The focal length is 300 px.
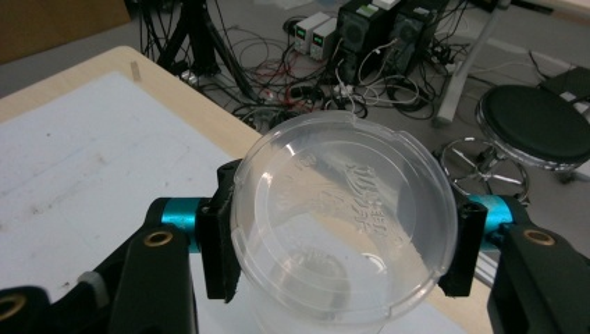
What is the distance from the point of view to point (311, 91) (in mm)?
1523

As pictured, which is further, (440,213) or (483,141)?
(483,141)

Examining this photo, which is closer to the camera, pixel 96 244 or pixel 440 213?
pixel 440 213

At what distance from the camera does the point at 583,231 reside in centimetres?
115.0

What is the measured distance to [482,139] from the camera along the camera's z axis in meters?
1.191

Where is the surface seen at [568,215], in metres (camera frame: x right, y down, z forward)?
(1.081, 0.192, 1.186)

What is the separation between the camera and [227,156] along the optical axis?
0.452m

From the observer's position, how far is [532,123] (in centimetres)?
84.5

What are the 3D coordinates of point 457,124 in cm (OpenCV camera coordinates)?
(78.9, -20.4, 146.2)

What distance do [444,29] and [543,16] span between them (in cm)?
74.9

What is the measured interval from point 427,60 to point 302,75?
2.435 feet

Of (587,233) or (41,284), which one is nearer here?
(41,284)

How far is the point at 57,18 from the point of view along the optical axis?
1511 mm

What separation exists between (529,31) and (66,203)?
168.9cm

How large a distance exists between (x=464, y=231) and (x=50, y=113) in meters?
0.602

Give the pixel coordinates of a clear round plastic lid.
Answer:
[344, 215]

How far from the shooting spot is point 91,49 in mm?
1612

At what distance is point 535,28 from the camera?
125.0 cm
